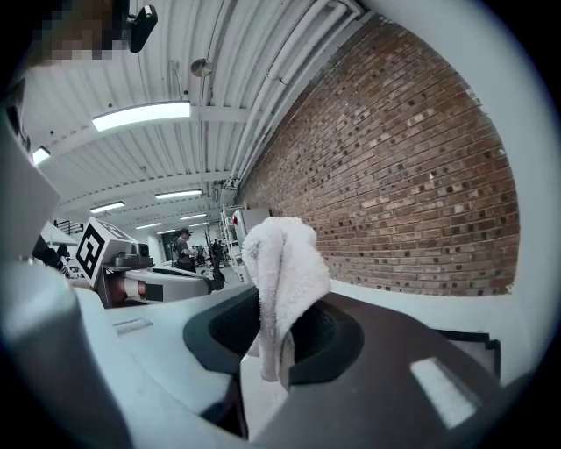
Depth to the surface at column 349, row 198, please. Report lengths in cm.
The estimated depth of the surface at column 349, row 198 from the camera is 106.4 cm.
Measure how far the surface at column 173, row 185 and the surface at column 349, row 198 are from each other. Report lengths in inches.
The vector from the surface at column 173, row 185 to the surface at column 349, row 198 has a length of 144.6 in.
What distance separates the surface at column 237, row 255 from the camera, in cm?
The surface at column 237, row 255 lies at roughly 343.7 cm from the camera.
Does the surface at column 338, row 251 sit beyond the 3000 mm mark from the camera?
No
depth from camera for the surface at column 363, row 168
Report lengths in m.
In this image, the depth of the surface at column 363, row 168 is roughly 0.898 m.
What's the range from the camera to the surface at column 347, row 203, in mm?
In camera coordinates, the surface at column 347, row 203 has a depth of 1087 mm.
